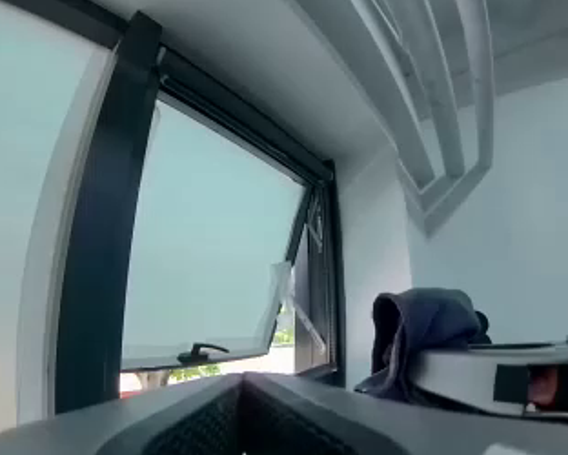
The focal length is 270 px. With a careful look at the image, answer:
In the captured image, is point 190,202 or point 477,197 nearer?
point 190,202

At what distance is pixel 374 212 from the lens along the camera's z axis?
1.092 meters

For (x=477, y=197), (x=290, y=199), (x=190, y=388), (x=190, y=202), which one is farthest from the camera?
(x=477, y=197)

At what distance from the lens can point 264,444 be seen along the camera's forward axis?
0.086 m

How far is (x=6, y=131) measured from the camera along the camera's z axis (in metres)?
0.377

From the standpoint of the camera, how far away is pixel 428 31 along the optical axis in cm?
83.1

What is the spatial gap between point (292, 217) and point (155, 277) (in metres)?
0.668

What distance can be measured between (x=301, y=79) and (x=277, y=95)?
9.9 centimetres

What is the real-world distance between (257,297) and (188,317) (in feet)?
1.088

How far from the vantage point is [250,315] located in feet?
3.523

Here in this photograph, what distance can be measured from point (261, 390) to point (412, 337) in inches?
4.03

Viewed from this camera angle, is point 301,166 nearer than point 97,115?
No

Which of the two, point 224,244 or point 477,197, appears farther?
point 477,197

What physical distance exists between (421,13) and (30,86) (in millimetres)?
1133

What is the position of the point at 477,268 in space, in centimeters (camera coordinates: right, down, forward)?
(140.2, 27.8, 180.0)

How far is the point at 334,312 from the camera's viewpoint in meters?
1.040

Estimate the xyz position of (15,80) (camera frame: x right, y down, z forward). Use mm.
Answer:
(-544, -320, 377)

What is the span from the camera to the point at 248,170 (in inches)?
38.92

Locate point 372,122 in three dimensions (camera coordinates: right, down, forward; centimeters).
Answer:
(33.5, -39.2, 99.7)

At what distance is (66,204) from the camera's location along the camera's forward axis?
14.60 inches

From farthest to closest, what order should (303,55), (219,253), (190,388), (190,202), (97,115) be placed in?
1. (219,253)
2. (190,202)
3. (303,55)
4. (97,115)
5. (190,388)

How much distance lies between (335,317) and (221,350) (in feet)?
1.484

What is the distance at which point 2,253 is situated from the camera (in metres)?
0.367
